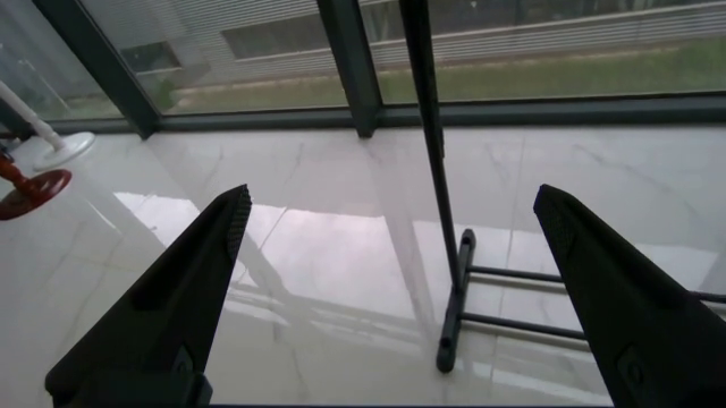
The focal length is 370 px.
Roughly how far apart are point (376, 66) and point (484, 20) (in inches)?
14.82

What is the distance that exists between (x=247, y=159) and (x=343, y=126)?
0.360 meters

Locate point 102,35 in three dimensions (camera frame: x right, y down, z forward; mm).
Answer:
(-1103, -737, 1600)

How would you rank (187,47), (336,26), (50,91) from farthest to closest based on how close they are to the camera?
(50,91) > (187,47) > (336,26)

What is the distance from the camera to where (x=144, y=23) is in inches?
59.14

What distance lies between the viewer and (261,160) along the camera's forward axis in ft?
4.238

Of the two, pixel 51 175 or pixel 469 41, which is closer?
pixel 469 41

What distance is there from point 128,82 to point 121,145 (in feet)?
0.964

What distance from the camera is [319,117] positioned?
4.536 ft

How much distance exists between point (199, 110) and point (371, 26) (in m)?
0.974

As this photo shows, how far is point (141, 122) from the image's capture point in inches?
70.10

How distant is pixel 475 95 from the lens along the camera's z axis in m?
1.229

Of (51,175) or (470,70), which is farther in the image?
(51,175)

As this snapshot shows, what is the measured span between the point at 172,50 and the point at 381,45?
917 mm

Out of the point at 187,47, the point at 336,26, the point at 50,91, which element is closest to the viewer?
the point at 336,26

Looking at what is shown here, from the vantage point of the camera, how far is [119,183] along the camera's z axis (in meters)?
1.498

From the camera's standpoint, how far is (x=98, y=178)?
5.188 ft

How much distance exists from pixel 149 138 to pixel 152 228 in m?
0.712

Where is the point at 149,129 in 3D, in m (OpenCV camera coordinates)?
(-1.018, -0.371, 1.807)

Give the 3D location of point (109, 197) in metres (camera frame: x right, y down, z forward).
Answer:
(-0.969, -0.032, 1.445)

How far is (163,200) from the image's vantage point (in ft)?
4.358

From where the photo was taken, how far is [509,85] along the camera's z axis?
3.837 feet

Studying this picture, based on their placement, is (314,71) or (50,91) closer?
(314,71)
